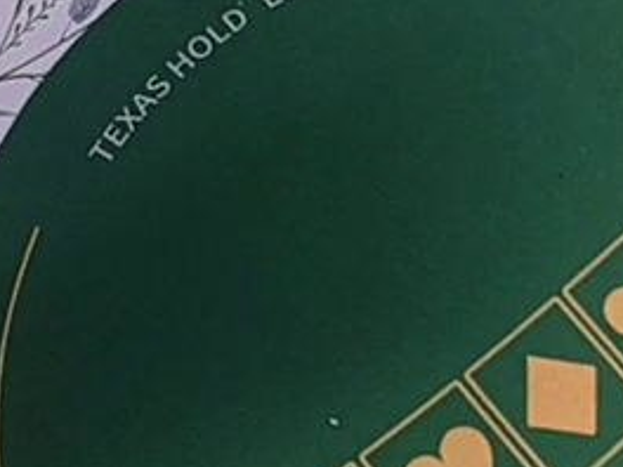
| distance camera to the spot at pixel (x=182, y=397) | 282 millimeters. |
| the spot at pixel (x=147, y=156) / the spot at pixel (x=617, y=114) distance | 183 millimeters. |
| lens-to-spot at pixel (x=463, y=31) distance | 308 millimeters. |
| depth at the spot at pixel (x=22, y=206) | 313 millimeters. |
| the spot at pixel (x=463, y=31)–the spot at pixel (x=175, y=324) distance | 159 millimeters. |
| lens-to-spot at pixel (x=617, y=114) distance | 289 millimeters. |
| depth of the spot at pixel (x=248, y=229) | 297 millimeters. |
